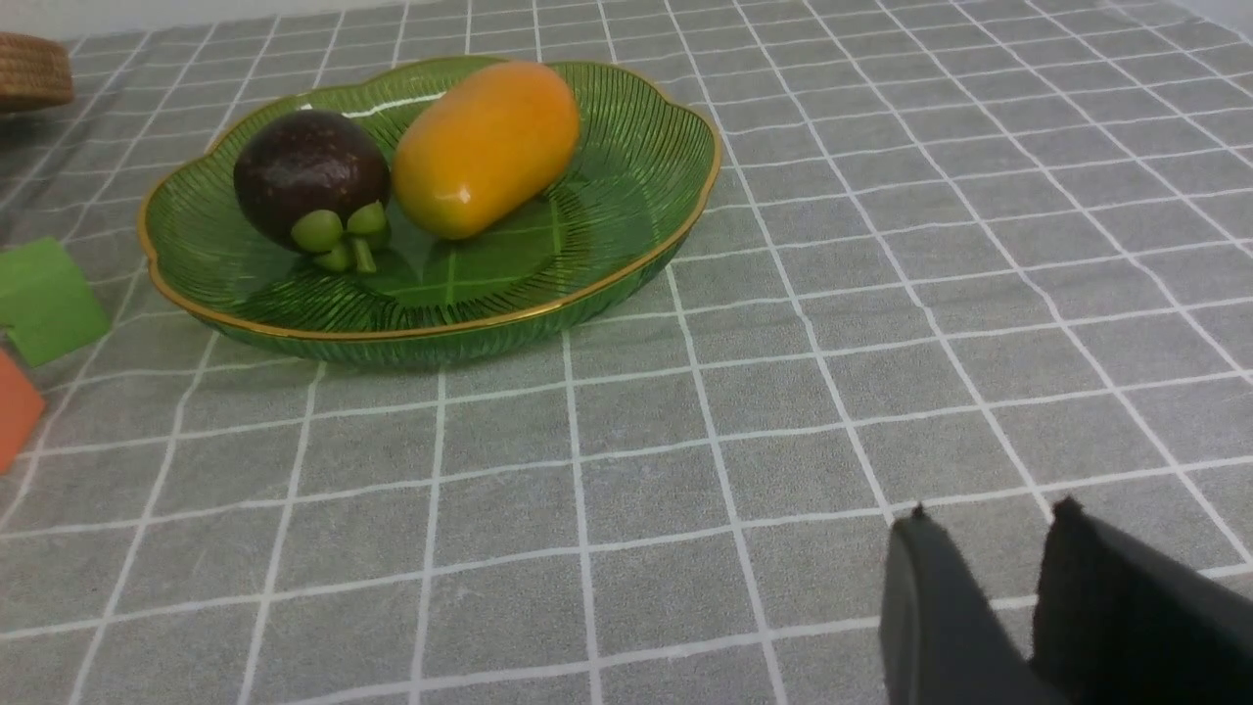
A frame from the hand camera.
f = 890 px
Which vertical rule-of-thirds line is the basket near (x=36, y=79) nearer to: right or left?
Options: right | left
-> left
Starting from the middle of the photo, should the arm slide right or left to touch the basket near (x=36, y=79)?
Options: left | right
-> left
